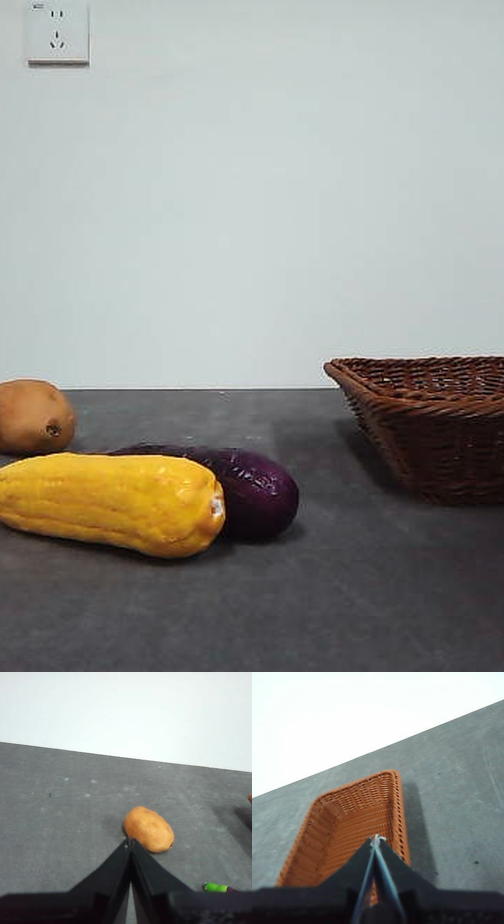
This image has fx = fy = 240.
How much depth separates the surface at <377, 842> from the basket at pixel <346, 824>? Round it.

approximately 36 cm

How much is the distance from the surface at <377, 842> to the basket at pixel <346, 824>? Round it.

approximately 36 cm

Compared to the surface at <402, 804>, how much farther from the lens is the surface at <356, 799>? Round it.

approximately 13 cm

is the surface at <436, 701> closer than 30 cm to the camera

no

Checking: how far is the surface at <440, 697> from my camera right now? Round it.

approximately 69 cm

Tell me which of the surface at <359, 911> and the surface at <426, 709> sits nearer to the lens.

the surface at <359, 911>

